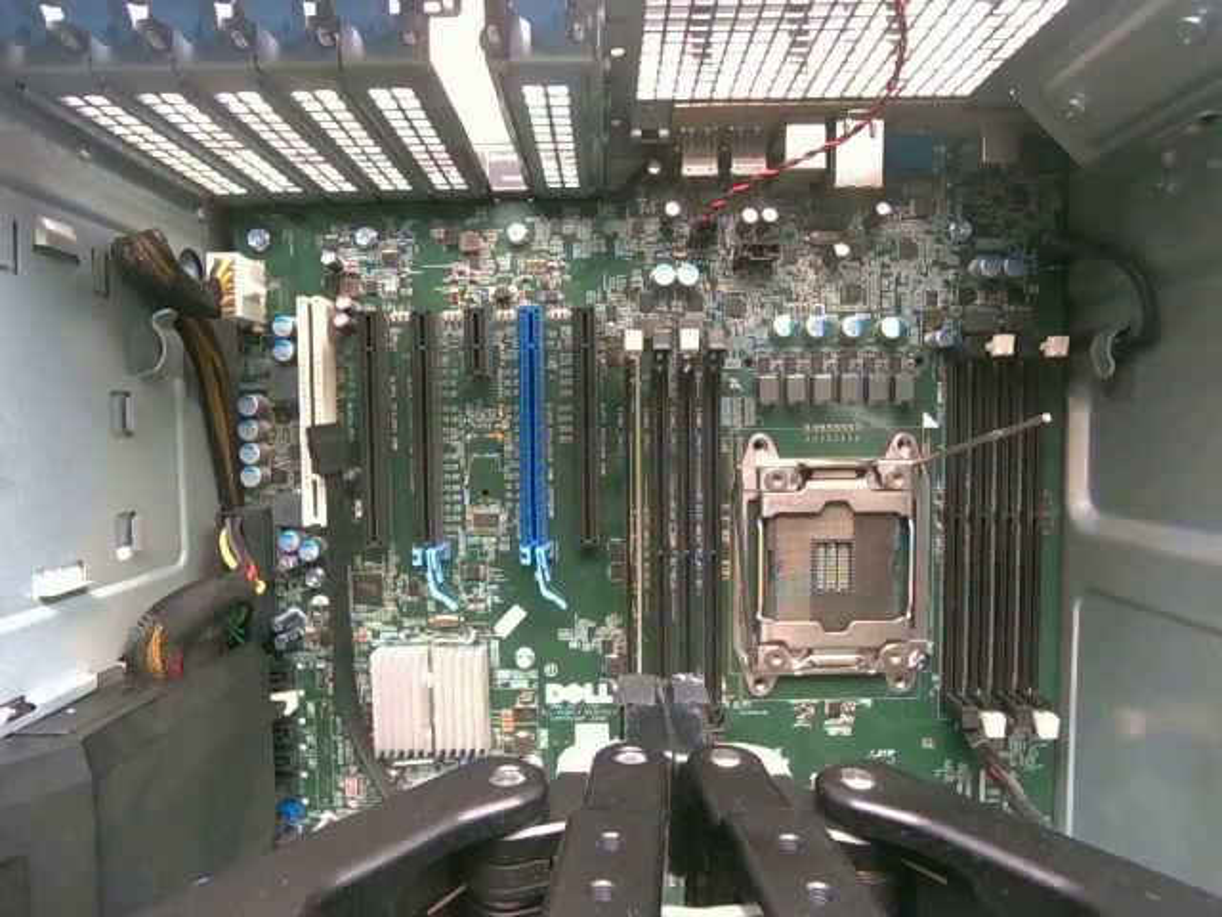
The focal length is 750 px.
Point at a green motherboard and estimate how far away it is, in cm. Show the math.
Pixel: (562, 381)
Opposite edges: (270, 460), (1059, 471)
Span in the image = sqrt((1059 - 270)^2 + (471 - 460)^2) = 789 px
Real span: about 31.1 cm
Distance = focal length * real span / span in the image = 750 * 31.1 / 789 = 29.6 cm
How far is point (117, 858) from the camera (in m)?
0.191
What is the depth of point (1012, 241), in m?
0.291
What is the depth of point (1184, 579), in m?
0.237
